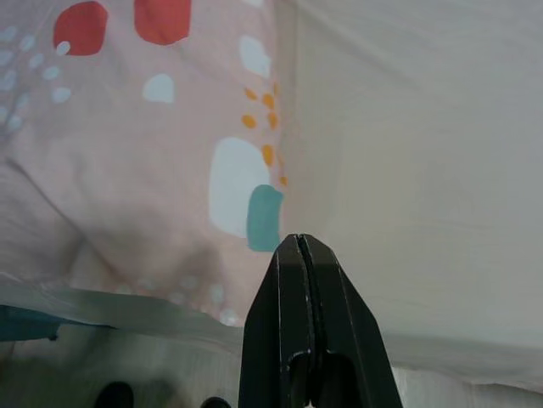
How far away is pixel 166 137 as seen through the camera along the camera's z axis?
0.796ft

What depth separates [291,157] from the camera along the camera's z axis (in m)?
0.36

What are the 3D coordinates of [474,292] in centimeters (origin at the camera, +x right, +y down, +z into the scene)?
(18.2, 8.2, 31.3)

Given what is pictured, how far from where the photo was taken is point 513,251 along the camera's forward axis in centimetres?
32.7

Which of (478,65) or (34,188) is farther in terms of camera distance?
(478,65)

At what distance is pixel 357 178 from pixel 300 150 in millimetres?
65

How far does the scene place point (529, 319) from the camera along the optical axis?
1.001 ft

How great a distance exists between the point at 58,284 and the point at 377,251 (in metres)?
0.27

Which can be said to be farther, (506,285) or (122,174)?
(506,285)

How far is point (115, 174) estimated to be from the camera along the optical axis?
0.759ft

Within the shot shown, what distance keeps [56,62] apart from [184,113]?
10.2 cm

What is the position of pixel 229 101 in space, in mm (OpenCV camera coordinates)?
(-32, -77, 269)

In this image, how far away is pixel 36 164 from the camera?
228 millimetres

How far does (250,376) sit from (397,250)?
290 mm

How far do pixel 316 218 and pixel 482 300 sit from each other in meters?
0.16

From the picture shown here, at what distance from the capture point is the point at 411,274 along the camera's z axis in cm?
31.8

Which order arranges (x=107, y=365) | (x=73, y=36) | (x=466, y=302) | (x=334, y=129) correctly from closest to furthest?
(x=73, y=36) < (x=466, y=302) < (x=334, y=129) < (x=107, y=365)

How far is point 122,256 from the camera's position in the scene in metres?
0.23

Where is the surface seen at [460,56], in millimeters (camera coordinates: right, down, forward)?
(227, -174, 419)

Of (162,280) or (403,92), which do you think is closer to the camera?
(162,280)

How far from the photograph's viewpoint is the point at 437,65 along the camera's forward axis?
1.357 ft

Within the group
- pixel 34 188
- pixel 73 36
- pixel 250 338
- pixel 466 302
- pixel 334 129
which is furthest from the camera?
pixel 334 129

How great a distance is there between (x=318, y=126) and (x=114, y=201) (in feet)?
0.75
